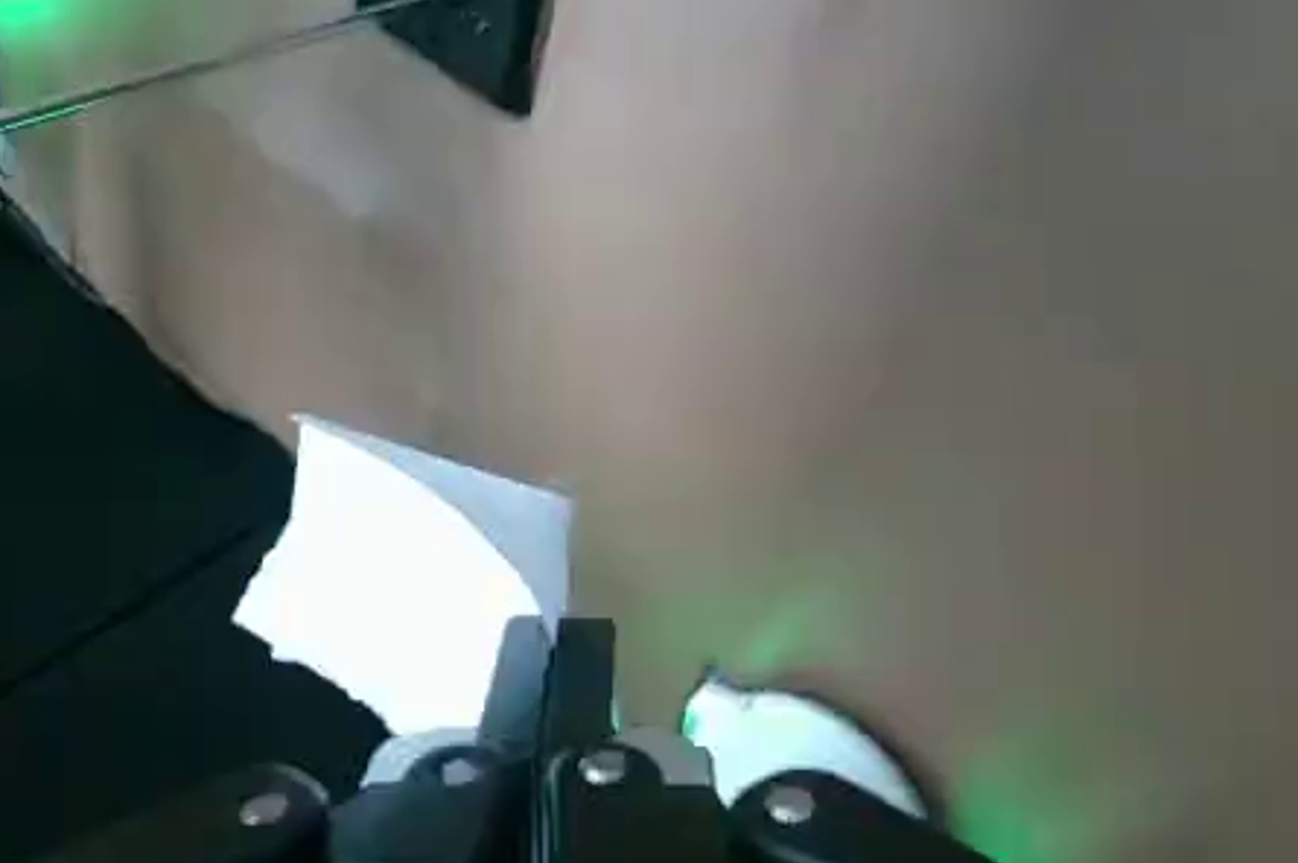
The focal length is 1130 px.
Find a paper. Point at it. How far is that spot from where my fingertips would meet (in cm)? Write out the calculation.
Where the fingertips would meet: at (566, 668), depth: about 15.6 cm
Paper: at (406, 558), depth: about 17.6 cm
Ahead = object depth - fingertip depth = 17.6 - 15.6 = 2.0 cm
Right of the fingertips: about -2.6 cm
Down from the fingertips: about -1.0 cm
Distance = sqrt(ahead^2 + right^2 + down^2) = sqrt(2.0^2 + (-2.6)^2 + (-1.0)^2) = 3.4 cm
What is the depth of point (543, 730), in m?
0.12
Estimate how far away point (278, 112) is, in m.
0.78
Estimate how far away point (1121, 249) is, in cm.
44.2
